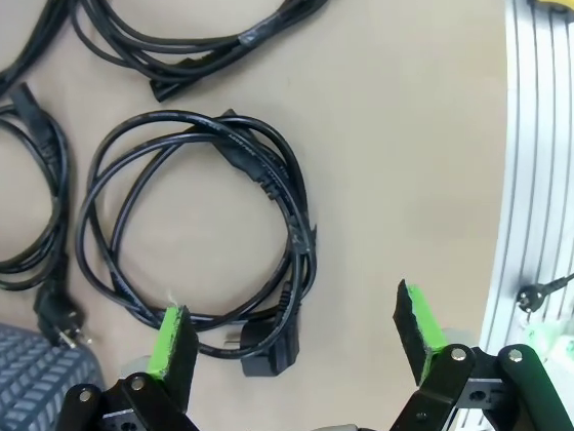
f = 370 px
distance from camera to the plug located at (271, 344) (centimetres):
22.0
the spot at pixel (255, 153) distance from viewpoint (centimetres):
21.0
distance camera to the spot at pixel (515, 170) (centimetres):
37.7
